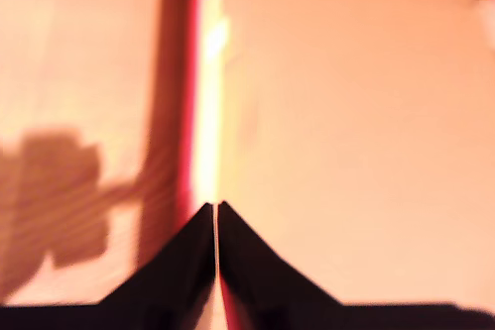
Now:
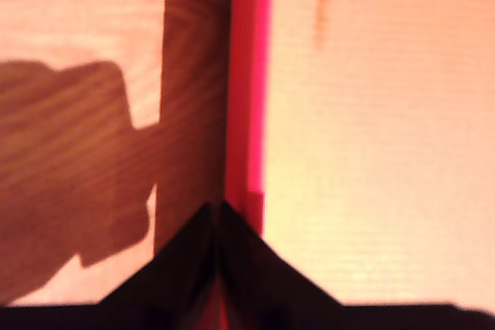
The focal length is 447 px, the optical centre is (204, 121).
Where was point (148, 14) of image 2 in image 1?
[140, 144]
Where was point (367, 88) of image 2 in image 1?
[296, 196]
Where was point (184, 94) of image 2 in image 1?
[162, 196]
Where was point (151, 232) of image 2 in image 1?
hidden
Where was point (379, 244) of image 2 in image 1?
hidden
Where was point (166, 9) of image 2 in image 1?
[151, 141]
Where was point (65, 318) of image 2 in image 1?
on the gripper
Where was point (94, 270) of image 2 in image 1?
hidden
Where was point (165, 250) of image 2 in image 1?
on the gripper
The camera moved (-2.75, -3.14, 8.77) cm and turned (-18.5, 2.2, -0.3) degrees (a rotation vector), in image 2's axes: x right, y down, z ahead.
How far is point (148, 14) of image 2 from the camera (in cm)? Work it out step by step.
In image 1: (140, 144)
Lens distortion: small
With the camera's turn undone = (140, 144) rotated by (18.5, -2.2, 0.3) degrees = (120, -4)
Shift in x = 120 - 148 = -28 px
Pixels from centre = 120 - 204 = -84 px
Depth = (focal length * move right - pixels from centre * move ahead) / shift = (447 * (-2.75) - (-84) * 8.77) / (-28) = (-1229.25 - (-736.68)) / (-28) = -492.57 / (-28) = 17.6 cm
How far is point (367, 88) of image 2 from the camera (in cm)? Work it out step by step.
In image 1: (296, 196)
Lens distortion: small
With the camera's turn undone = (296, 196) rotated by (18.5, -2.2, 0.3) degrees = (278, 51)
Shift in x = 278 - 367 = -89 px
Pixels from centre = 278 - 204 = 74 px
Depth = (focal length * move right - pixels from centre * move ahead) / shift = (447 * (-2.75) - 74 * 8.77) / (-89) = (-1229.25 - 648.98) / (-89) = -1878.23 / (-89) = 21.1 cm
